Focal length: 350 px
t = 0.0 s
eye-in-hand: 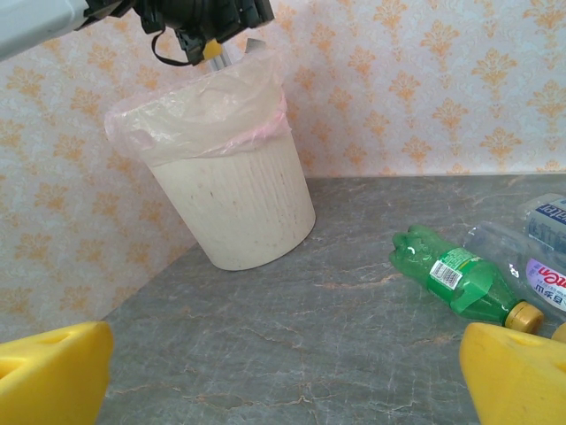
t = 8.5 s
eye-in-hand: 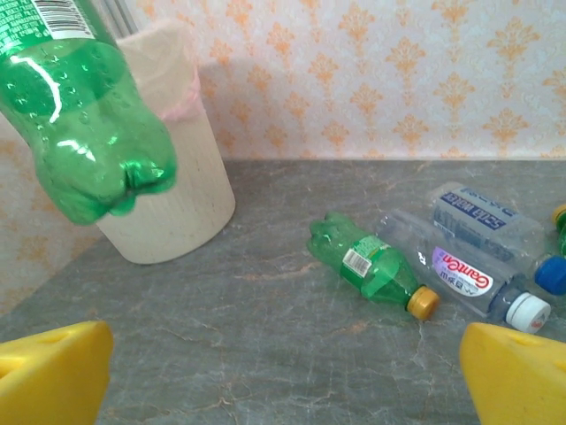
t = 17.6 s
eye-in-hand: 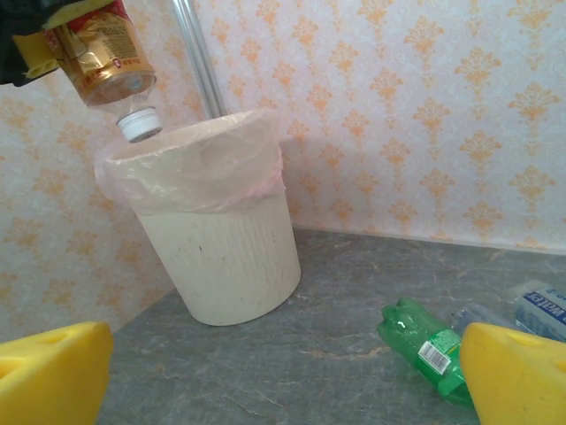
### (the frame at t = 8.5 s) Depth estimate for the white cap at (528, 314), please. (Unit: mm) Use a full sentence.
Seen from the camera, the white cap at (528, 314) lies at a depth of 277mm.

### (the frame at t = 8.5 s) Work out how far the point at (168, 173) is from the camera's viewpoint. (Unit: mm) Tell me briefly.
The camera is separated from the point at (168, 173) by 161mm.

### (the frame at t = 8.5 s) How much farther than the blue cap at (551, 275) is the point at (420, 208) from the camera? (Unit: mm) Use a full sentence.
Relative to the blue cap at (551, 275), the point at (420, 208) is further back by 181mm.

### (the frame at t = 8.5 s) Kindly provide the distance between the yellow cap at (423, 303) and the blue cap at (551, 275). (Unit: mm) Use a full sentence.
The blue cap at (551, 275) lies at a distance from the yellow cap at (423, 303) of about 111mm.

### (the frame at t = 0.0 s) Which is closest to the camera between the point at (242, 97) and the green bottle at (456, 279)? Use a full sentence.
For the point at (242, 97) versus the green bottle at (456, 279), closer to the camera is the green bottle at (456, 279).

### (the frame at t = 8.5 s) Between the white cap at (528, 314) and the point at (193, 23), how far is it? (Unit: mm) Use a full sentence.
Taking depth into account, the point at (193, 23) and the white cap at (528, 314) are 720mm apart.

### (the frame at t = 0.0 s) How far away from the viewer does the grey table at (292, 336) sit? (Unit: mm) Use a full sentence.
Seen from the camera, the grey table at (292, 336) lies at a depth of 418mm.

